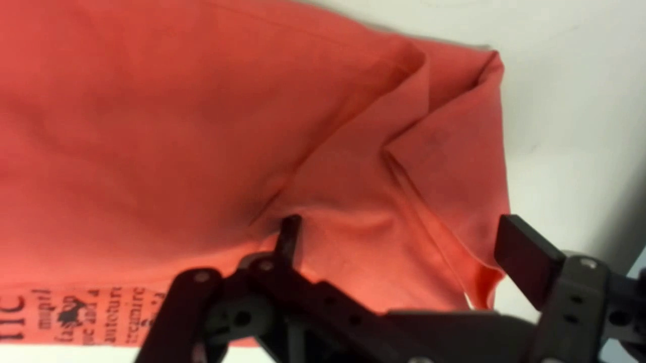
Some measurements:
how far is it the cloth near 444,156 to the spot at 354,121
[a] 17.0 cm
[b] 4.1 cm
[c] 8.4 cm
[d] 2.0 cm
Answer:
b
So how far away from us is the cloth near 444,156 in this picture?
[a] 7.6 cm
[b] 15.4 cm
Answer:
b
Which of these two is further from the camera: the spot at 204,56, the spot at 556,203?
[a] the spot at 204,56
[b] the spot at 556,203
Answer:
b
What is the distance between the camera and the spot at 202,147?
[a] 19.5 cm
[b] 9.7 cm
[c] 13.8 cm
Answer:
c
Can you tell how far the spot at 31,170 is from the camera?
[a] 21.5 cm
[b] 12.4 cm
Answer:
b
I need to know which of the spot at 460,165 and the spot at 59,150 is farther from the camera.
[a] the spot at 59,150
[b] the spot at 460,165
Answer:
b
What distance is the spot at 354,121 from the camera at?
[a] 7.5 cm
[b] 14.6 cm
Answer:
b
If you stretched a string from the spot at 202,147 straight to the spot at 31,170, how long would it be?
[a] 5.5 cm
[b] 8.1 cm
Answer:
a
